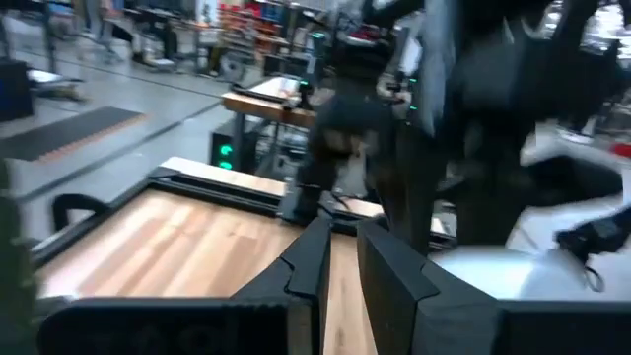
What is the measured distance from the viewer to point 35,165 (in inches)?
90.28

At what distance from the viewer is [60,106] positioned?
3342 mm

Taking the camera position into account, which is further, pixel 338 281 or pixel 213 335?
pixel 338 281

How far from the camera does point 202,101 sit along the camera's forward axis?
181.66 inches

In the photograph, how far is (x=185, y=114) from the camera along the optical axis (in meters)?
3.939

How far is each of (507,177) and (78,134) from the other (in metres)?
3.549

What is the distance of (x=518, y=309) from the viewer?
3.5 centimetres

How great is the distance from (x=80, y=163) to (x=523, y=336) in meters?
3.054

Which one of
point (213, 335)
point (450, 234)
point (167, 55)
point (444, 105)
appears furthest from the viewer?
point (167, 55)

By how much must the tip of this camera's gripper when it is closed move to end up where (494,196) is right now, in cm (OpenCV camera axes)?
(9.5, -0.9, 8.0)

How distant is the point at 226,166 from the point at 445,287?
225.6 cm

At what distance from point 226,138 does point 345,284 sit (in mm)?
1812

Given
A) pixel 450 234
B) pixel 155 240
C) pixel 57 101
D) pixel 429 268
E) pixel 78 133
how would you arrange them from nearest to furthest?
pixel 429 268 → pixel 155 240 → pixel 450 234 → pixel 78 133 → pixel 57 101

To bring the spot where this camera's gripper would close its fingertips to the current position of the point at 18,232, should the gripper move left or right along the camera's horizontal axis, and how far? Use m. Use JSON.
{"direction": "left", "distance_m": 0.193}

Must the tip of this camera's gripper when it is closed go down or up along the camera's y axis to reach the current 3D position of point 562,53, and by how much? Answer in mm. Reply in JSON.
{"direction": "up", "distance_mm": 74}

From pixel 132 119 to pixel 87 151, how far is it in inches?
36.63

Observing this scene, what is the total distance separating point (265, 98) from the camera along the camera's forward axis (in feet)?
5.985

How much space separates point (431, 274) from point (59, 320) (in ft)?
0.201

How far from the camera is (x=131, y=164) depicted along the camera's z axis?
2.610 m

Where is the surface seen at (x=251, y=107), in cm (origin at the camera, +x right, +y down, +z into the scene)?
(-35.3, -38.9, 172.2)

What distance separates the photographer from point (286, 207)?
2.401 feet

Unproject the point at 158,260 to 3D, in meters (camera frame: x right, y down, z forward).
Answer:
(-0.269, 0.136, 0.538)

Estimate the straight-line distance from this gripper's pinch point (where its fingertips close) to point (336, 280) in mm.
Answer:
503

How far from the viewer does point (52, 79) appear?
3566 millimetres

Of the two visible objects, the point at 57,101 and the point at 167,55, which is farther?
the point at 167,55

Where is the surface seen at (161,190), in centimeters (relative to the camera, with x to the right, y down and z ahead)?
(-35.9, 2.4, 73.1)

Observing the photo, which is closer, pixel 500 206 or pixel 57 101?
pixel 500 206
